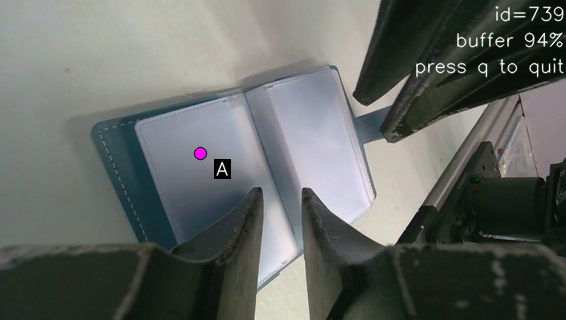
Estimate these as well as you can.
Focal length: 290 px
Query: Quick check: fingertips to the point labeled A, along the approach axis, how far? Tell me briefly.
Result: 0.9 cm in the pointing direction.
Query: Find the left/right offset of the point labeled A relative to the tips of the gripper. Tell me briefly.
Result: Best guess: 3.9 cm to the left.
